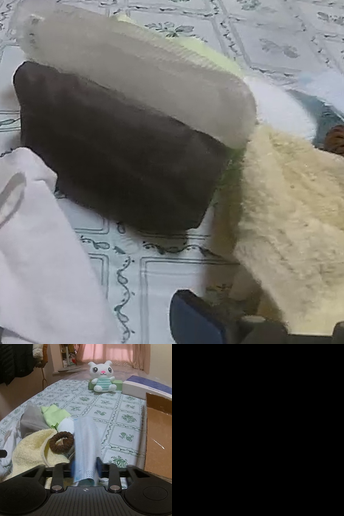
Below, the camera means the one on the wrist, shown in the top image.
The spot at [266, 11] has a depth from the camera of 17.9 inches.
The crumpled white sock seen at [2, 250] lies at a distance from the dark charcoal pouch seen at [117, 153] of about 2.8 inches.
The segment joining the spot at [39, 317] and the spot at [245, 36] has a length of 12.7 inches.
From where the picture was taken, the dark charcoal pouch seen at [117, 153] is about 8.4 inches away.
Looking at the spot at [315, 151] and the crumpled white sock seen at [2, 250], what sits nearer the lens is the crumpled white sock seen at [2, 250].
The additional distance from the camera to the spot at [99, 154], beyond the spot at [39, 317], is 1.7 inches.
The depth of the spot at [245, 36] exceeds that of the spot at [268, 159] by 7.6 inches.
